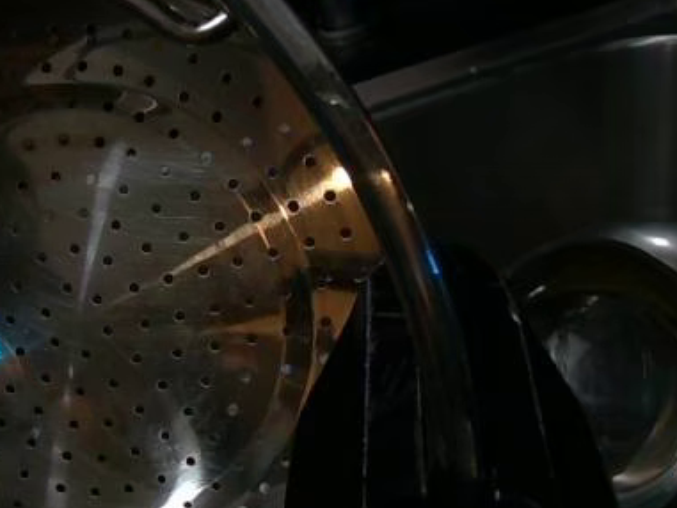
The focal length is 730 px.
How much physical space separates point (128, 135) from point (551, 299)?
1.152 ft

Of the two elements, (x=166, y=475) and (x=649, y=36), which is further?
(x=649, y=36)

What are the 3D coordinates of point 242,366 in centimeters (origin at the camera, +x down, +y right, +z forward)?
(2.2, -1.9, 15.0)

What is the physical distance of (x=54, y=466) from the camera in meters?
0.161

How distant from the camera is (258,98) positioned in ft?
0.413

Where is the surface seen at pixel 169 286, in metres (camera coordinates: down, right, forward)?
(0.006, -0.034, 0.148)

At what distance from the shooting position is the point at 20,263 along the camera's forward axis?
15.3cm

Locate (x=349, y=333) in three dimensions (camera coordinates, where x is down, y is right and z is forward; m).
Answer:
(0.009, 0.001, 0.081)

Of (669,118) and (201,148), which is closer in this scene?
(201,148)

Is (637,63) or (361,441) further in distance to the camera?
(637,63)

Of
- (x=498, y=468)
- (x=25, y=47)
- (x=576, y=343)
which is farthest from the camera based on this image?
(x=576, y=343)

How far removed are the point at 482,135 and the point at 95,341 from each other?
1.242 feet

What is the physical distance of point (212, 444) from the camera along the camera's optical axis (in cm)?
15.4

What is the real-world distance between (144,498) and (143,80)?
0.087 meters

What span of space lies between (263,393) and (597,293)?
1.071 feet

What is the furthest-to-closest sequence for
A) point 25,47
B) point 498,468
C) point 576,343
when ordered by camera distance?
point 576,343
point 25,47
point 498,468

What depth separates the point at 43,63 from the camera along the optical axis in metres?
0.134

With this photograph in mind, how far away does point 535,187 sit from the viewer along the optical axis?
515 millimetres

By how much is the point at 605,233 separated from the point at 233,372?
1.483 feet

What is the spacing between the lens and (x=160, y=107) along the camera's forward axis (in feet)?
0.441

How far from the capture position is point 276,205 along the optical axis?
0.444 ft

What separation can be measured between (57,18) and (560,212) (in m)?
0.456

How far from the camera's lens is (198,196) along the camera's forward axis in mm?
142
